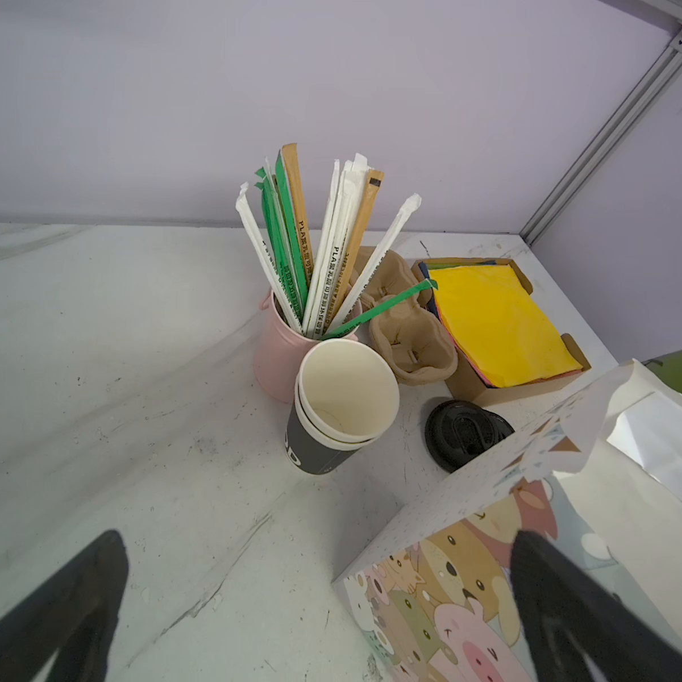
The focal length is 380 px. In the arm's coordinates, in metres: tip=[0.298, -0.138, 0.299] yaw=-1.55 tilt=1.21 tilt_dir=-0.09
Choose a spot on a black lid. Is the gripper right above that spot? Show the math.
Black lid: at (465, 429)
Spot straight below the gripper: (224, 650)
Error right in the picture ≈ 0.243 m
Error up in the picture ≈ 0.194 m
Picture right, in the arm's axes = (cos(yaw), sin(yaw)) = (cos(-1.55), sin(-1.55)) = (0.021, -1.000)
Picture up, in the arm's axes = (-sin(yaw), cos(yaw)) = (1.000, 0.021)
Move = error right × picture right + error up × picture up = 0.243 × (0.021, -1.000) + 0.194 × (1.000, 0.021) = (0.199, -0.239) m
Goal = tip + move = (0.298, -0.138) + (0.199, -0.239) = (0.497, -0.377) m
Length of the move = √(0.199² + (-0.239)²) = 0.311 m
Lined up (within 0.02 m)? 0.311 ≥ 0.02, so no
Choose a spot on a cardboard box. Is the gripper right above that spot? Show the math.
Cardboard box: at (465, 382)
Spot straight below the gripper: (224, 650)
Error right in the picture ≈ 0.255 m
Error up in the picture ≈ 0.256 m
Picture right, in the arm's axes = (cos(yaw), sin(yaw)) = (cos(-1.55), sin(-1.55)) = (0.021, -1.000)
Picture up, in the arm's axes = (-sin(yaw), cos(yaw)) = (1.000, 0.021)
Move = error right × picture right + error up × picture up = 0.255 × (0.021, -1.000) + 0.256 × (1.000, 0.021) = (0.261, -0.250) m
Goal = tip + move = (0.298, -0.138) + (0.261, -0.250) = (0.559, -0.388) m
Length of the move = √(0.261² + (-0.250)²) = 0.361 m
Lined up (within 0.02 m)? 0.361 ≥ 0.02, so no
